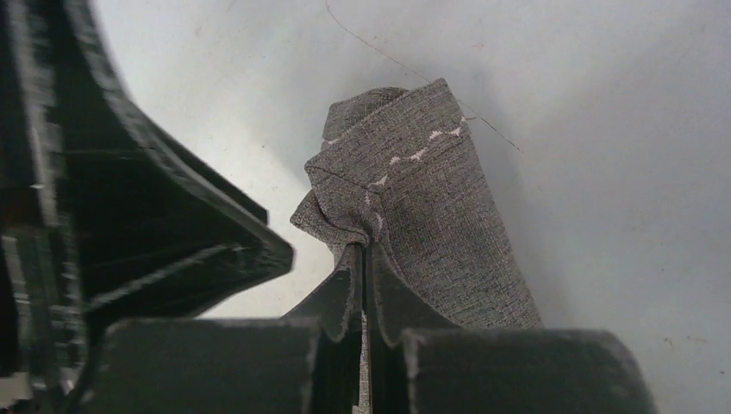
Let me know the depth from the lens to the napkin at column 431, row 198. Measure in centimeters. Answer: Roughly 15 cm from the viewpoint.
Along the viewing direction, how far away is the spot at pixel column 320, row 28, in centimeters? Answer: It's about 23 cm away.
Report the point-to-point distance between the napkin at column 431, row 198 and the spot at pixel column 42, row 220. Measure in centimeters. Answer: They're about 12 cm apart.
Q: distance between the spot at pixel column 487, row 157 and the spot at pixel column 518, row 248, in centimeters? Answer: Around 5 cm, point to point.
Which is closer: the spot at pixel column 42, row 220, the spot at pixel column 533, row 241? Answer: The spot at pixel column 42, row 220 is the nearer one.
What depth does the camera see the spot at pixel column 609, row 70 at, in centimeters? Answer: The depth is 16 cm.
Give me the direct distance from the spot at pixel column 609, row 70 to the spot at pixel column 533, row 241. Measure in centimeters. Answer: Estimated: 8 cm.
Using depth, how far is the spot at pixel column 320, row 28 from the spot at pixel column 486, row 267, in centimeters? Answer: Just about 17 cm.
